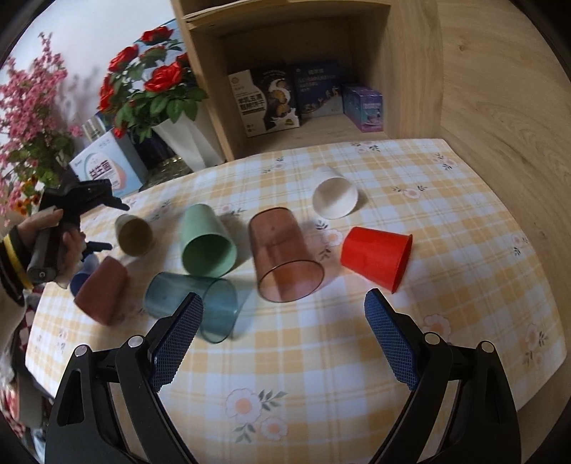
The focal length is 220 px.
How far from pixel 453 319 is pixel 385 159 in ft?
1.077

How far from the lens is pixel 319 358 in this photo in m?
0.192

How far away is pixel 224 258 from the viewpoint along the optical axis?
0.956ft

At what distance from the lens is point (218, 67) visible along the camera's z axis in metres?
0.423

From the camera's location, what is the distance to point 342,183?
0.944 ft

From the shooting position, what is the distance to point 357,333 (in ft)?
0.654

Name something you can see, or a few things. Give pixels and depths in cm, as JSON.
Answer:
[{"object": "table", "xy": [321, 357], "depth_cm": 19.2}, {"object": "brown tumbler", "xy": [284, 255], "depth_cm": 20.4}]

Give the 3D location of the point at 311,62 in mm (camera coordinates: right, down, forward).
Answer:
(90, -545, 526)

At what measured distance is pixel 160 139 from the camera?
651 mm

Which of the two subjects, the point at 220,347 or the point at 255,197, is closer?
the point at 220,347

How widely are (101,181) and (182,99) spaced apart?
22.0 centimetres

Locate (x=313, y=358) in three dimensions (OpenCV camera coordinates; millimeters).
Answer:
(31, 119, 193)

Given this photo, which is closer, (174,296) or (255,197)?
(174,296)

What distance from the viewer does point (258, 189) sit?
398 millimetres

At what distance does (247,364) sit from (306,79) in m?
0.736

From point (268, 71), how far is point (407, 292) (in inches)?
24.62

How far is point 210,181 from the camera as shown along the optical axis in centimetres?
46.0

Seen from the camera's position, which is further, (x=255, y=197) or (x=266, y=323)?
(x=255, y=197)
